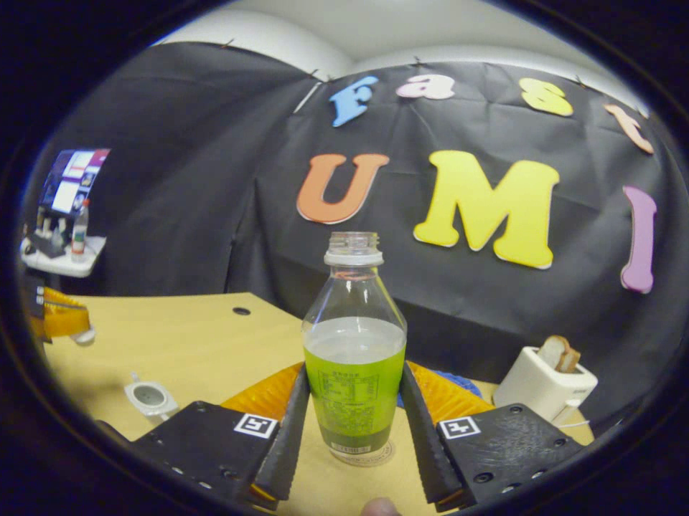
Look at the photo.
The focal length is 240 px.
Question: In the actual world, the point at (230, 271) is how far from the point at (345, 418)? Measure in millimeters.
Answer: 966

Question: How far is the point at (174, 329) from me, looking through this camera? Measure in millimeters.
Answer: 370

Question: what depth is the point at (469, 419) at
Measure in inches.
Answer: 2.2

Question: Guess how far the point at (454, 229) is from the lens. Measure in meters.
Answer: 0.467

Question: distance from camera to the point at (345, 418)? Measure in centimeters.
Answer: 10.4

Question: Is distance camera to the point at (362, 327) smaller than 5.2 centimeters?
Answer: no

